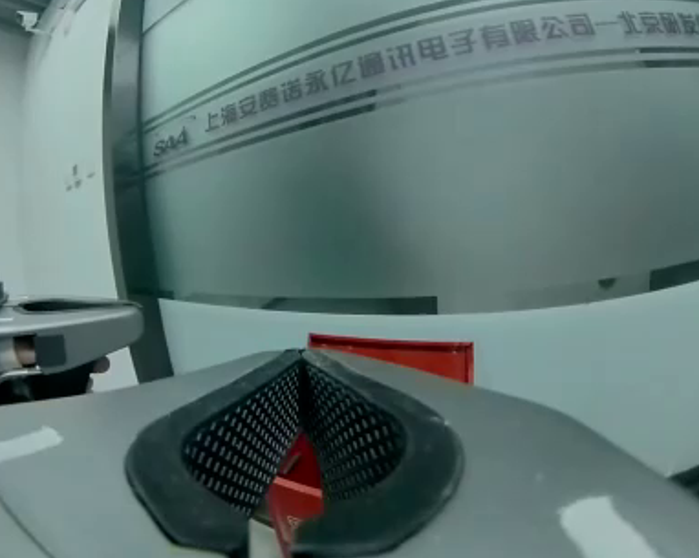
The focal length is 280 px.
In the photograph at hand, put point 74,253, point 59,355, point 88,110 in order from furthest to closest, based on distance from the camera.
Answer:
1. point 74,253
2. point 88,110
3. point 59,355

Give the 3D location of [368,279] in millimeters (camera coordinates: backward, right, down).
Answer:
(-595, 41, 0)

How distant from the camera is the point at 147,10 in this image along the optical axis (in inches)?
21.41

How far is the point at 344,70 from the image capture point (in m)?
0.477

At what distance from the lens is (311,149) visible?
1.804ft

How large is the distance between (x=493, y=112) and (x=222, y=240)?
69.7 cm

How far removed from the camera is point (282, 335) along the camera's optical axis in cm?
70.1

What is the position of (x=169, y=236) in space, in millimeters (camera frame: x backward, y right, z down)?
(-752, -564, -114)

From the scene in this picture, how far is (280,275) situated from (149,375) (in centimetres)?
67.7

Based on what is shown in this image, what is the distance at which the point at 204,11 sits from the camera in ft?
1.653

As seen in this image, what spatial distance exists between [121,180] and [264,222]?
1.836ft

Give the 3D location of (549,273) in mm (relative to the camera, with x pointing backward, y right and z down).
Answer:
(-487, 380, 5)

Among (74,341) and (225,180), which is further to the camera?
(225,180)

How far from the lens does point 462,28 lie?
1.281 ft

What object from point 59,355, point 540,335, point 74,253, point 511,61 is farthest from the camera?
point 74,253

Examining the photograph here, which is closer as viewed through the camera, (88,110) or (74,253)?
(88,110)

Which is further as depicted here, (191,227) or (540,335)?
(191,227)

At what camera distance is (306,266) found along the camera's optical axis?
630mm

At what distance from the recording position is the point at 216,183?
25.49 inches

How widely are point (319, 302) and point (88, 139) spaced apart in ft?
3.672

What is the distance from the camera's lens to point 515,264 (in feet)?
1.649

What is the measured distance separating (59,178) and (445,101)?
5.485ft

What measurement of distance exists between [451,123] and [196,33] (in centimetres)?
77.5
